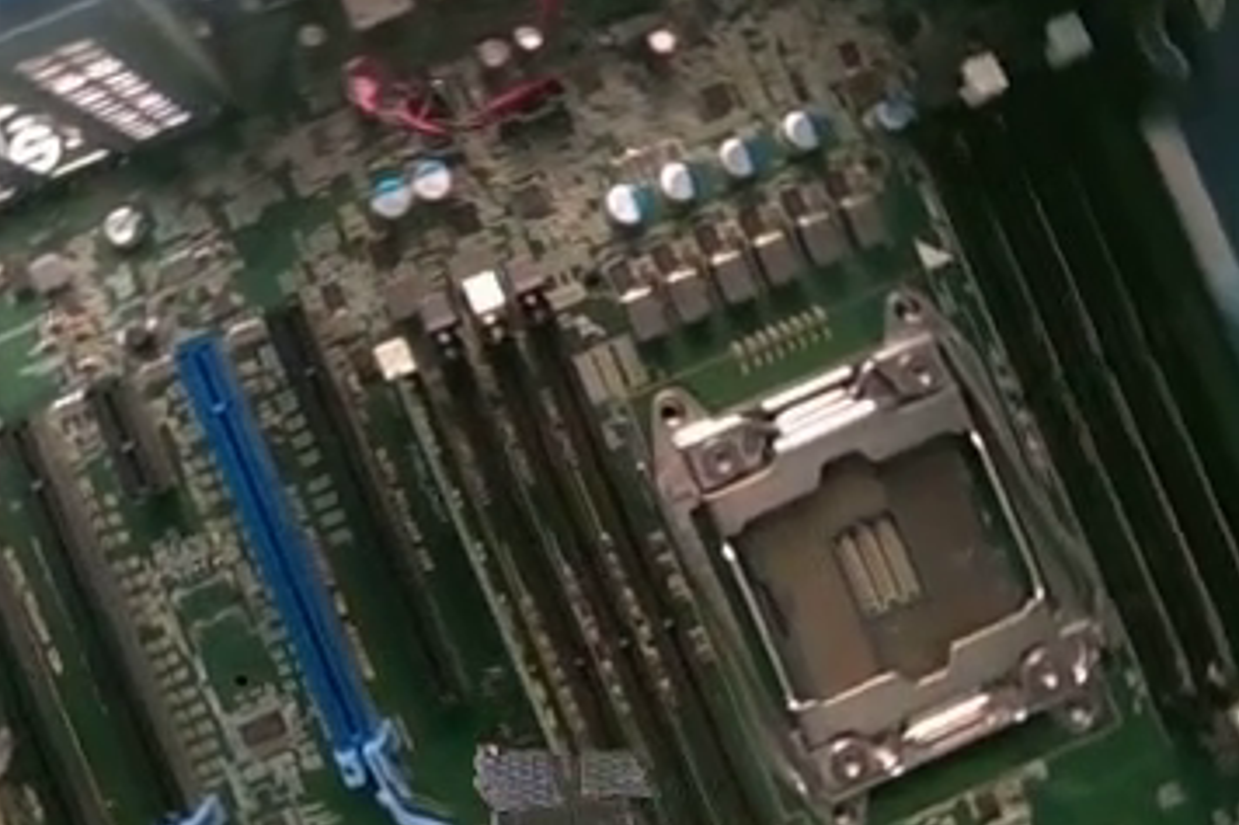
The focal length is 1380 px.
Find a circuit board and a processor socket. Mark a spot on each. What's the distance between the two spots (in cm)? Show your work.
Circuit board: pixel (342, 391), depth ≈ 29.4 cm
Processor socket: pixel (868, 548), depth ≈ 29.6 cm
Offset across the image ≈ 11.8 cm
Depth offset = 29.6 - 29.4 = 0.2 cm
Straight-line distance = √(offset across the image² + depth offset²) = √(11.8² + 0.2²) = 11.8 cm
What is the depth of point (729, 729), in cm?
29.2
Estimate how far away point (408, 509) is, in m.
0.29
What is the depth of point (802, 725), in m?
0.29
